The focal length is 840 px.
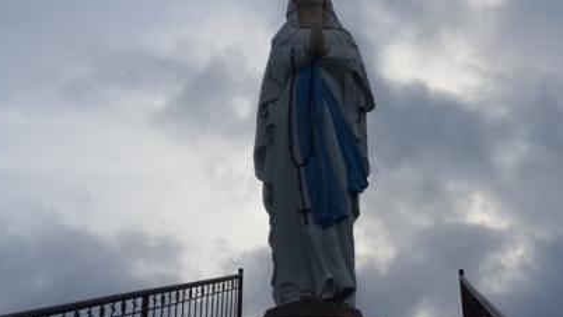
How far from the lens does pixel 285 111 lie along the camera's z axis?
10.6 meters

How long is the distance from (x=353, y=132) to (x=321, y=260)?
1749 millimetres

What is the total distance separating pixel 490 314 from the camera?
554 centimetres

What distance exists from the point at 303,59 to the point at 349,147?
49.4 inches

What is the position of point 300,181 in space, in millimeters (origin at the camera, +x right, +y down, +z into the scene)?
(237, 282, 10308)

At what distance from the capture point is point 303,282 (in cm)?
1001

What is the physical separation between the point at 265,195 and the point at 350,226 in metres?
1.20

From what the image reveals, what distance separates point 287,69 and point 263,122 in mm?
754

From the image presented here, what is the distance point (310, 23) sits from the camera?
10925mm

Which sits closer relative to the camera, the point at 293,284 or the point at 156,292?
the point at 156,292

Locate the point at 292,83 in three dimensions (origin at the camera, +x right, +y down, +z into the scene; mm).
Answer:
(139, -952, 10670)

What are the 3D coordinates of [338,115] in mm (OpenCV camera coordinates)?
(717, -539, 10530)

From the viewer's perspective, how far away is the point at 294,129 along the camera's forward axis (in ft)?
34.3

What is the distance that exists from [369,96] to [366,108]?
0.17 meters

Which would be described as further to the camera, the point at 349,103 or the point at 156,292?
the point at 349,103

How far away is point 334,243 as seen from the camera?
10.0 m

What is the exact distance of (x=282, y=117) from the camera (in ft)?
35.0

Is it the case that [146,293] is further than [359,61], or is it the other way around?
[359,61]

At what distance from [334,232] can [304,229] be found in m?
0.36

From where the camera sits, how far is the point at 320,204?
1012cm

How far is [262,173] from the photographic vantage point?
10858mm
